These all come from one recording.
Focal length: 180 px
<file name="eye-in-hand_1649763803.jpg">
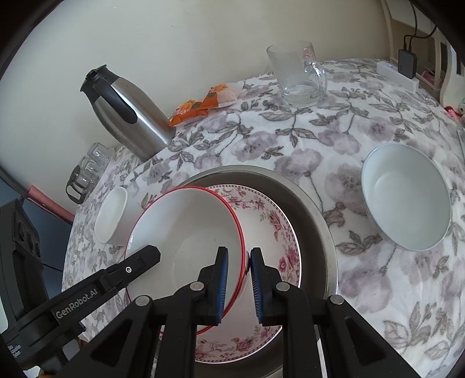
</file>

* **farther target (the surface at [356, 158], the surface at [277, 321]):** the surface at [356, 158]
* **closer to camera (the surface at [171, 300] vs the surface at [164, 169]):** the surface at [171, 300]
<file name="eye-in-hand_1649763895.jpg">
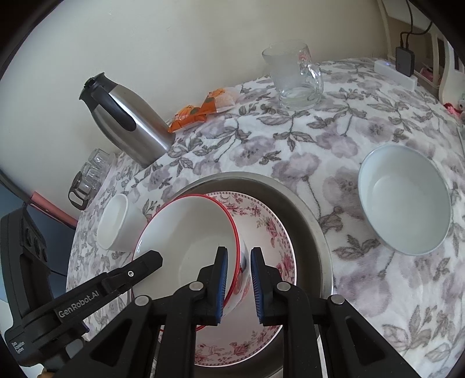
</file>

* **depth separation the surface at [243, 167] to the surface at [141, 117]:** 54 millimetres
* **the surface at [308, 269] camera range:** 118 millimetres
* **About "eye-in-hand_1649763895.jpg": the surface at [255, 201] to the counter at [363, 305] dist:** 156 millimetres
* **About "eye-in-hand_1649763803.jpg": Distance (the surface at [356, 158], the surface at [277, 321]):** 221 millimetres
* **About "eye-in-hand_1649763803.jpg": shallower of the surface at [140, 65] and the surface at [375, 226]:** the surface at [375, 226]
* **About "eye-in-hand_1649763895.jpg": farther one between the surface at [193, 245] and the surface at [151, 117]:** the surface at [151, 117]
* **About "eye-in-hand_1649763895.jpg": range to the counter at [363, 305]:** 121 millimetres
